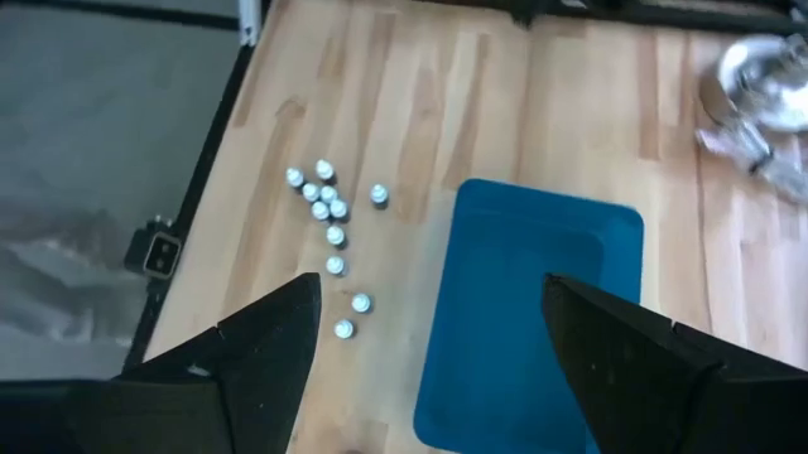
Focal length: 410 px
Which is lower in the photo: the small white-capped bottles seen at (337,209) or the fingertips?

the fingertips

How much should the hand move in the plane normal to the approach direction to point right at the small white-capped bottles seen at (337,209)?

left 8.1 centimeters, then down 8.5 centimeters

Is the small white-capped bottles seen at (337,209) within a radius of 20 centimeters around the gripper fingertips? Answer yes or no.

no

